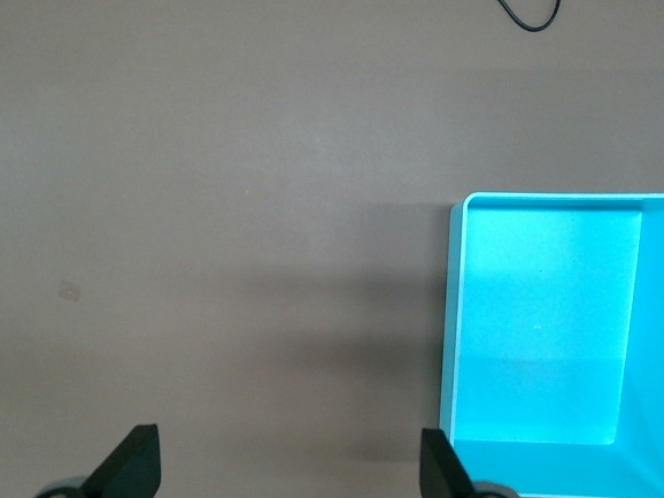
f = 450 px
you're the gripper. is the blue box @ column 454, row 345 less than 700 mm from your fingertips?
Yes.

